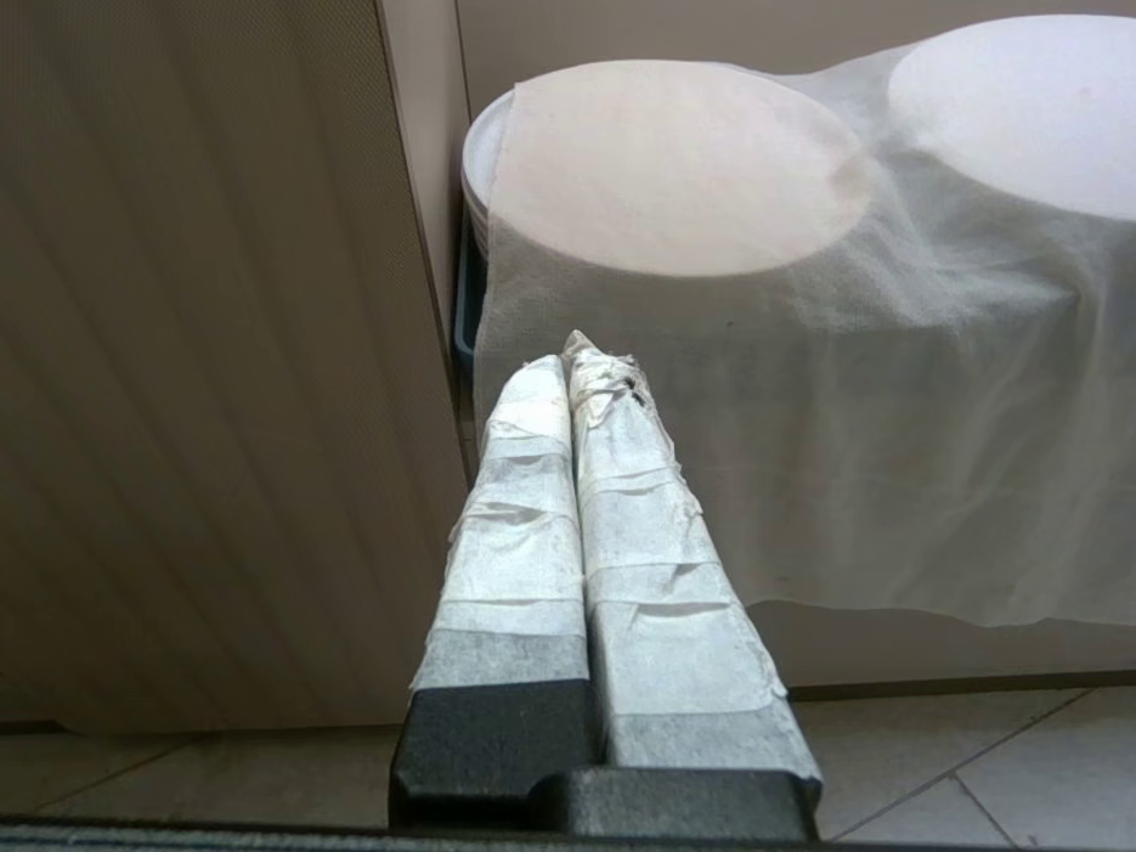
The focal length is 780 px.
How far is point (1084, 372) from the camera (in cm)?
42.5
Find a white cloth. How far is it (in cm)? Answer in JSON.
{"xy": [967, 398], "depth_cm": 43.1}
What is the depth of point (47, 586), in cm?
54.2
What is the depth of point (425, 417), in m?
0.422
